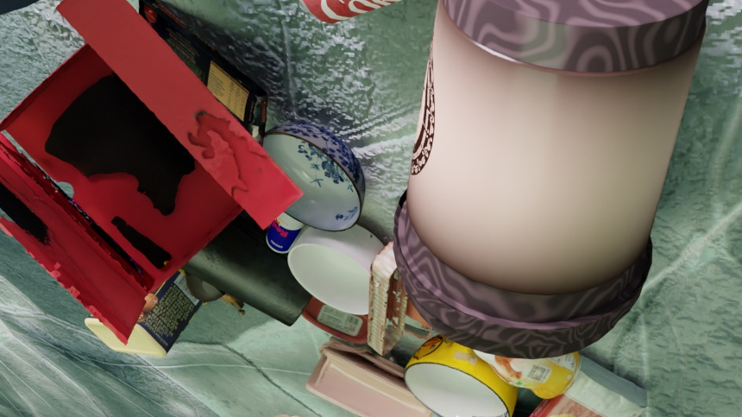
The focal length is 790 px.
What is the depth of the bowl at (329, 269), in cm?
78.0
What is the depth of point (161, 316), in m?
1.013
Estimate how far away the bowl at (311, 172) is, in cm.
69.3
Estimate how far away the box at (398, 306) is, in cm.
72.9
